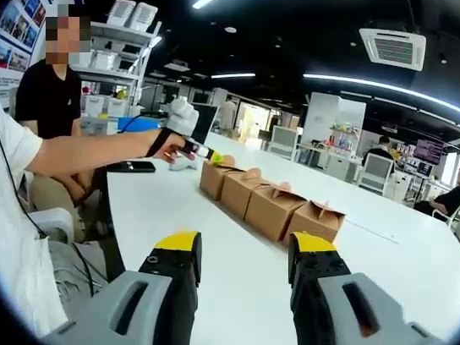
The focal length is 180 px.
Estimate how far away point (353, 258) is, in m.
0.29
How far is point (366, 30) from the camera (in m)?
1.41
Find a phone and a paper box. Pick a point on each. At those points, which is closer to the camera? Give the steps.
Phone: at (126, 166), depth: about 48.9 cm
Paper box: at (238, 185), depth: about 41.3 cm
Comparison: 41.3 < 48.9
Closer: paper box
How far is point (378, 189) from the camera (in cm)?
205.0
